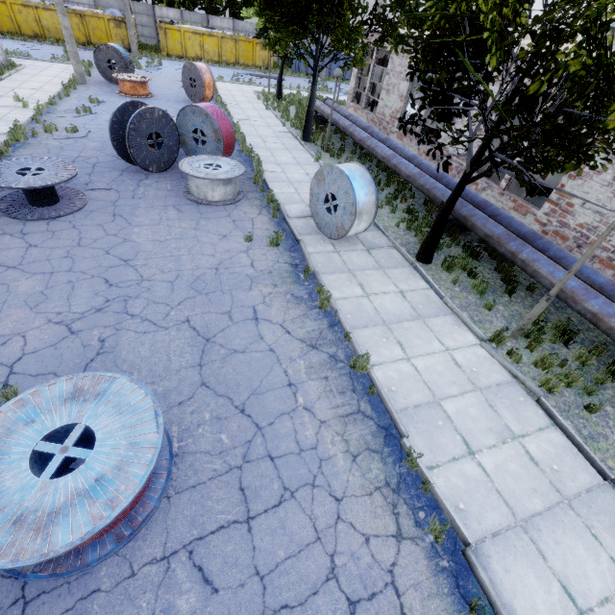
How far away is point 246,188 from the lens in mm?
11359

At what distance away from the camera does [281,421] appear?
5.03 m

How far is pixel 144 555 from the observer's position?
360 centimetres

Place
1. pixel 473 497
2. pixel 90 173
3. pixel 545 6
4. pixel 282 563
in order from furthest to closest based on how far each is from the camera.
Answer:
pixel 90 173 > pixel 545 6 > pixel 473 497 > pixel 282 563

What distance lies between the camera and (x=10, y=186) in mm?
7430

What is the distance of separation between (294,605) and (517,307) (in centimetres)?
830

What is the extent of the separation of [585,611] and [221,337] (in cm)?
647

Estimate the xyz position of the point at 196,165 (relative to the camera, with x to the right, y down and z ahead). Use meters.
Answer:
(-3.62, -4.62, 10.03)

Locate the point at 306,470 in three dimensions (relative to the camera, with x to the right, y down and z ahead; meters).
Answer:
(-0.02, 2.40, 4.54)

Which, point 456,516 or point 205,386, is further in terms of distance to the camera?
point 205,386

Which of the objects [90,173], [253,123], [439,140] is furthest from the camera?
[253,123]

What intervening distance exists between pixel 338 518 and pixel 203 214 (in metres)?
8.66

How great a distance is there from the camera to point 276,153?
1477cm

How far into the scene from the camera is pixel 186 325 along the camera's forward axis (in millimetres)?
6223

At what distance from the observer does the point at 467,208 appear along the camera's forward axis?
31.8ft

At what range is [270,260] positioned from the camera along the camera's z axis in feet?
27.1

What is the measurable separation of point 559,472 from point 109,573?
6.59m

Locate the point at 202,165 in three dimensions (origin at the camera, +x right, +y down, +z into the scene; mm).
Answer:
(-3459, -4660, 10109)

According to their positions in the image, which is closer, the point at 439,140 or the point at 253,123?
the point at 439,140

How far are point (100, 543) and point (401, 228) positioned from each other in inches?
423

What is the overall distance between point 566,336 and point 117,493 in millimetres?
9195

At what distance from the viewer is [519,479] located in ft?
16.0

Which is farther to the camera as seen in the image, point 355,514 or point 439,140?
point 439,140
